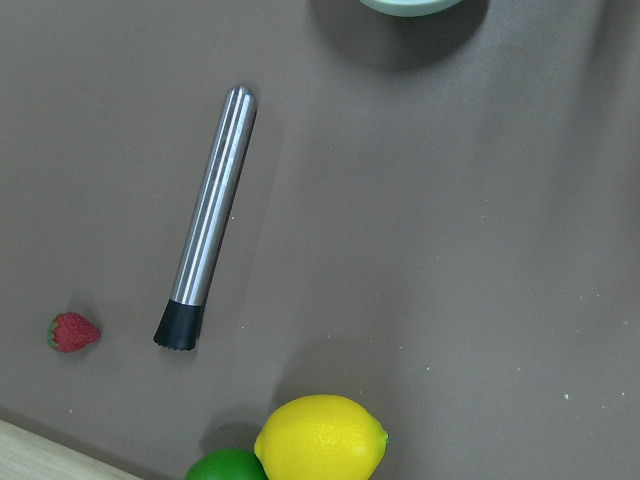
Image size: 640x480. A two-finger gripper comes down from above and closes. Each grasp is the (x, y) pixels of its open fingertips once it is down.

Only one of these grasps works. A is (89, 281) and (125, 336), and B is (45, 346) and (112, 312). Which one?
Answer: B

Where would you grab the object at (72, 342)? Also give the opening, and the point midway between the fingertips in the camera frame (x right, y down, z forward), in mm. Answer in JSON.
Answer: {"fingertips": [[71, 298], [85, 361]], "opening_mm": 54, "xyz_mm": [-202, 76, 385]}

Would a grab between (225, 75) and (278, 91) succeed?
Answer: No

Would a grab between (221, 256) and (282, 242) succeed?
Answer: No

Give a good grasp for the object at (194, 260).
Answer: [[187, 210], [240, 225]]

